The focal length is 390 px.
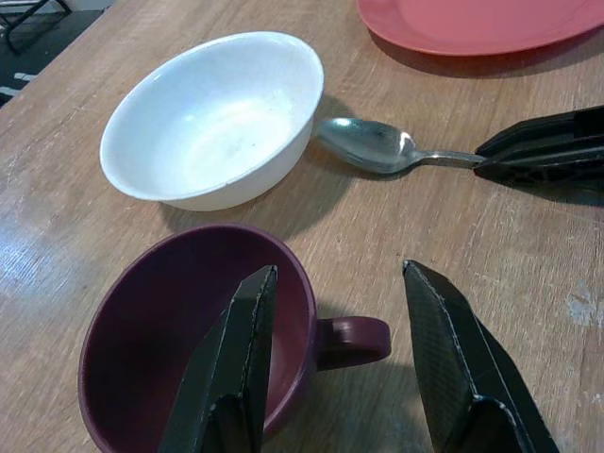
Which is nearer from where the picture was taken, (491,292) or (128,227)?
(491,292)

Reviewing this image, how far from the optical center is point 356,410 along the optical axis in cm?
16.7

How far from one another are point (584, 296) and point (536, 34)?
0.189m

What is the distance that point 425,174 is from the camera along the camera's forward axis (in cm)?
22.9

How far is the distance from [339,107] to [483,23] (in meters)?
0.129

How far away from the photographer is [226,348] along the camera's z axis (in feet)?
0.237

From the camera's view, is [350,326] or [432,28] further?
[432,28]

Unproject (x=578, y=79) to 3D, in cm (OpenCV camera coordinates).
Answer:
(16.8, -8.9, 23.6)

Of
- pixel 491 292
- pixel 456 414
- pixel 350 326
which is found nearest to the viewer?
pixel 456 414

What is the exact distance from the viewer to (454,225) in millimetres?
205

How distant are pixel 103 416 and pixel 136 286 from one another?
0.052m

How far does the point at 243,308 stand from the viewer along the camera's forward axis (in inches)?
3.23

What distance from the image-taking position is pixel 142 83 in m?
0.286

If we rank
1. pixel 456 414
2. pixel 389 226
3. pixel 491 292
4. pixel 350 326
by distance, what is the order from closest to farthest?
pixel 456 414
pixel 350 326
pixel 491 292
pixel 389 226

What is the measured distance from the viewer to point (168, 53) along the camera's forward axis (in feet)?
1.328

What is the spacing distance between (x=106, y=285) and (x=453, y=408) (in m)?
0.237

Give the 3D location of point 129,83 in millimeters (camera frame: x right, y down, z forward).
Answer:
(-183, -145, 392)

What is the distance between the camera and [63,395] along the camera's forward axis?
0.209 m

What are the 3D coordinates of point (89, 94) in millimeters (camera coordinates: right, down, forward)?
(-230, -136, 400)

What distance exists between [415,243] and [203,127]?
18.7cm

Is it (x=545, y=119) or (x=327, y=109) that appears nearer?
(x=545, y=119)

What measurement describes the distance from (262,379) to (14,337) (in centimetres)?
24.2

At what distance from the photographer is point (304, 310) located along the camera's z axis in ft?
0.470
